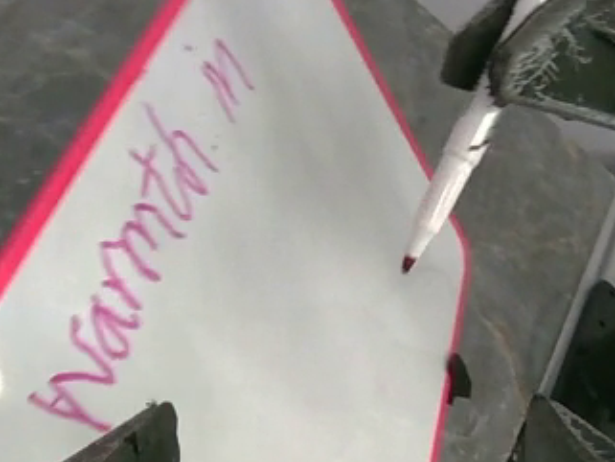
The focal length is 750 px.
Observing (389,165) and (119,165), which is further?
(389,165)

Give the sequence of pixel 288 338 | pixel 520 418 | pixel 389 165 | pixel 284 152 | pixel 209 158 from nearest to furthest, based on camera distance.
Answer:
pixel 209 158, pixel 288 338, pixel 284 152, pixel 389 165, pixel 520 418

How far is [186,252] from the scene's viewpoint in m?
0.281

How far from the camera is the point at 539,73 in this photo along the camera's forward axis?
0.194 m

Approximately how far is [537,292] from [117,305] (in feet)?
1.394

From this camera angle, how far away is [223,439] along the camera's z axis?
27.7 cm

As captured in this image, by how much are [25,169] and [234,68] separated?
0.593 feet

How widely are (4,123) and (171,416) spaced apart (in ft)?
1.194

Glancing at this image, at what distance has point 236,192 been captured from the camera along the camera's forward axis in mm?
313

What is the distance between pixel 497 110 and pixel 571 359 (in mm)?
412

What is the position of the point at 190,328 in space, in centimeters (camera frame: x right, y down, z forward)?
(-4.2, 3.6, 27.5)

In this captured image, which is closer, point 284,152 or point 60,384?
point 60,384

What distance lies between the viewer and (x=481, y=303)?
1.829 feet

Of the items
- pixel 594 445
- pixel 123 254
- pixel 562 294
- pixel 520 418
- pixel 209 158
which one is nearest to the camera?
pixel 594 445

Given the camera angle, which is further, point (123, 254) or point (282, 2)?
point (282, 2)

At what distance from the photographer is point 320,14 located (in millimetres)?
403

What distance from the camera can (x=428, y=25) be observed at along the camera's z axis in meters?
0.728

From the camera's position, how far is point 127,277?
0.254 metres

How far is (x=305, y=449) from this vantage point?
0.321 meters

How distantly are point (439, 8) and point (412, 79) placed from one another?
0.132m

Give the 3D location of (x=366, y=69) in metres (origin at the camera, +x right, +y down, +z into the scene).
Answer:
(0.034, -0.090, 0.438)

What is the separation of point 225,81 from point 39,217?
0.118 m

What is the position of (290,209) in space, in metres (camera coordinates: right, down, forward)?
(-0.007, -0.009, 0.344)
